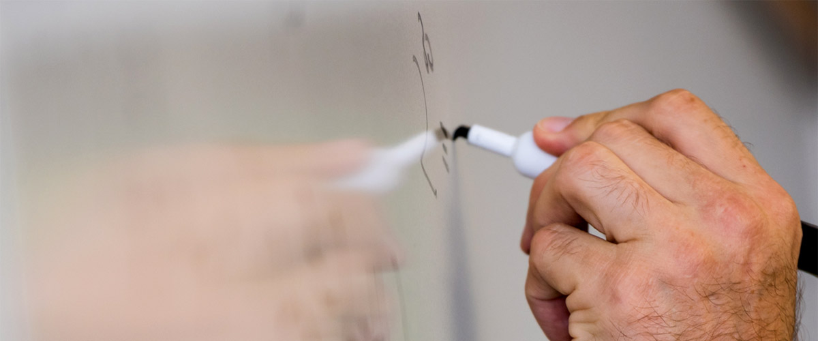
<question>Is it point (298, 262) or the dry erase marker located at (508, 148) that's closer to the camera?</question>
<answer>Comparing point (298, 262) and the dry erase marker located at (508, 148), the smaller distance from the camera belongs to point (298, 262).</answer>
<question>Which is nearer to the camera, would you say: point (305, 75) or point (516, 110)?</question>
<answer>Between point (305, 75) and point (516, 110), the one that comes first in depth is point (305, 75).</answer>
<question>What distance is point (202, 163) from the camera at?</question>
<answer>As far as I can tell, point (202, 163) is 212 mm from the camera.</answer>
